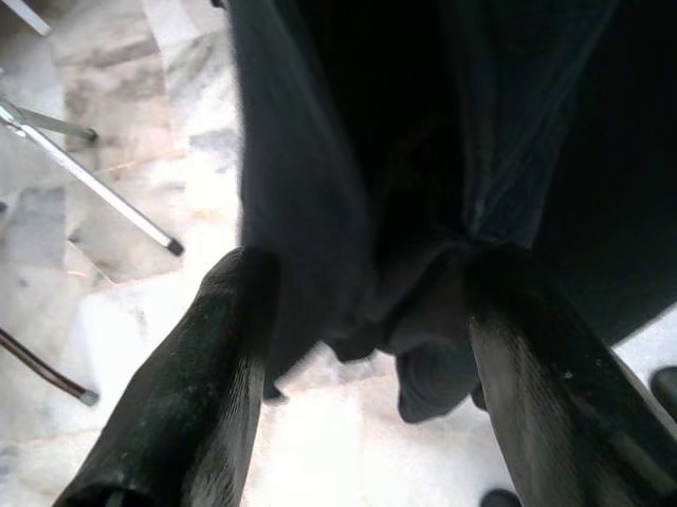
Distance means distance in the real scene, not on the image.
The distance from the spot at pixel (81, 217) to the spot at pixel (141, 327) is 32.8 centimetres.
The spot at pixel (187, 94) appears at a camera distance of 101.3 centimetres.
For the spot at pixel (479, 488) versus the spot at pixel (81, 217), the deeper object is the spot at pixel (81, 217).
A straight line from the spot at pixel (187, 94) to the spot at pixel (285, 439) would be 80.6 centimetres long.
The spot at pixel (272, 262) sits 8.5 centimetres from the camera.
From where the picture was taken, the spot at pixel (141, 327) is about 84.9 centimetres away.
Measured from the camera, the closer of the spot at pixel (285, 439) and the spot at pixel (20, 467) is the spot at pixel (285, 439).
